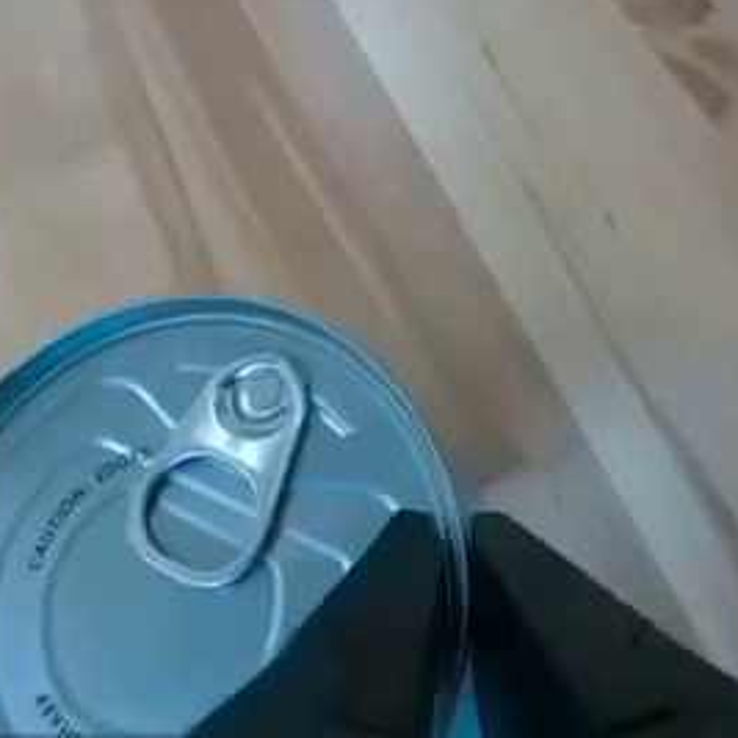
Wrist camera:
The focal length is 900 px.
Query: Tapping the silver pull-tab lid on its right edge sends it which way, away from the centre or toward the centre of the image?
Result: away from the centre
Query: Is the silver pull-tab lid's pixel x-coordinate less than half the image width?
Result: yes
